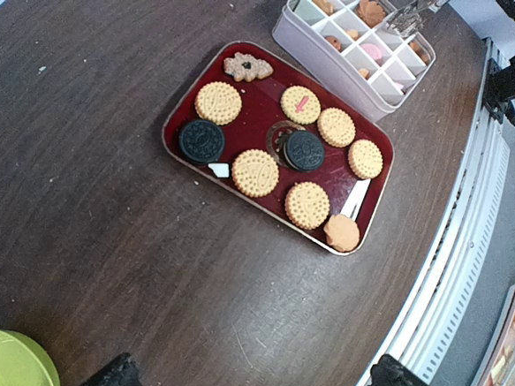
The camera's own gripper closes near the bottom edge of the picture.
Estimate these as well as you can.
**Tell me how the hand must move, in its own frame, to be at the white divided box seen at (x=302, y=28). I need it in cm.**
right by 5.3; up by 16.8; forward by 29.0

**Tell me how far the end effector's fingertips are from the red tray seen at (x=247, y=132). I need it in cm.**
25.7

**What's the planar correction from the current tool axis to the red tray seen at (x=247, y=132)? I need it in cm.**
left by 0.9; up by 4.7

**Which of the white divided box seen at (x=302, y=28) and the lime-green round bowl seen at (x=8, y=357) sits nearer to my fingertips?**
lime-green round bowl

